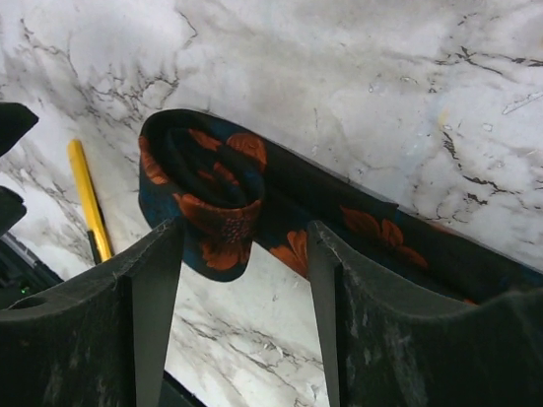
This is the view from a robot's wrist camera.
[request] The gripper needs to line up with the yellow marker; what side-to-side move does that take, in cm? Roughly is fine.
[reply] left: 12 cm
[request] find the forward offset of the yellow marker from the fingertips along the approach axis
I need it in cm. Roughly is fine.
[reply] roughly 10 cm
